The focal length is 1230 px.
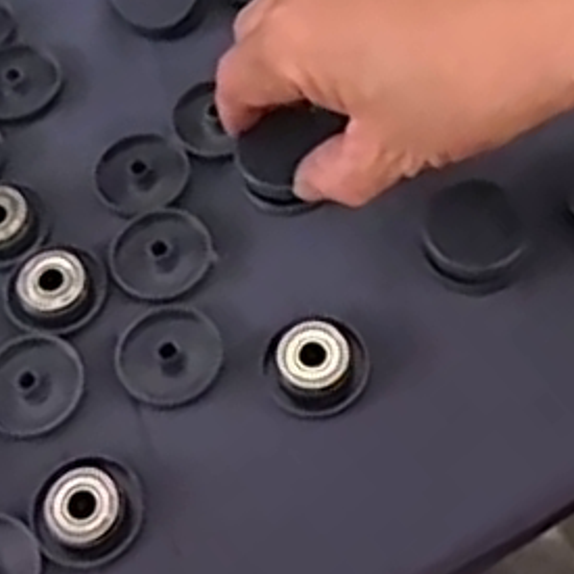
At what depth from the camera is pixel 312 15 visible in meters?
0.335

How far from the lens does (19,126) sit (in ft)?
1.475

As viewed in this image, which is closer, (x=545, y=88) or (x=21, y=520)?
(x=545, y=88)

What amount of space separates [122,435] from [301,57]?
0.131 meters

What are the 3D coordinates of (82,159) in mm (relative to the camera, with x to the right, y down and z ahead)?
(-73, -46, 437)

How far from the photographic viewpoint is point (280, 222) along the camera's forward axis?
417mm

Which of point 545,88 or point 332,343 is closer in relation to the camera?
point 545,88

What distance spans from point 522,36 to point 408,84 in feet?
0.110

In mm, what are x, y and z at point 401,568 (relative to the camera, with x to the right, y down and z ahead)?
(35, 86, 381)

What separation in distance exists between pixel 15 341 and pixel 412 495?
0.137 metres

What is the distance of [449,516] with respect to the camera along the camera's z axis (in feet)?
1.266

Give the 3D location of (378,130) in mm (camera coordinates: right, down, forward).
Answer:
(27, -45, 352)

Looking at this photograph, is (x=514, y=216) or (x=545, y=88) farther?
(x=514, y=216)

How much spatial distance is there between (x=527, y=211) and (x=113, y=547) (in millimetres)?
166

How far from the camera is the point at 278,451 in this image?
385 millimetres

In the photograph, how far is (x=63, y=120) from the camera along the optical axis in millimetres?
449

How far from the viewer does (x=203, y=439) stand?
385mm

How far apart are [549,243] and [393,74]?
0.095m

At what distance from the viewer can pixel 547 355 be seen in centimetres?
39.3

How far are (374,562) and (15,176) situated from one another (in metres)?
0.183

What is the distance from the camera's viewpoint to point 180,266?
41.2cm
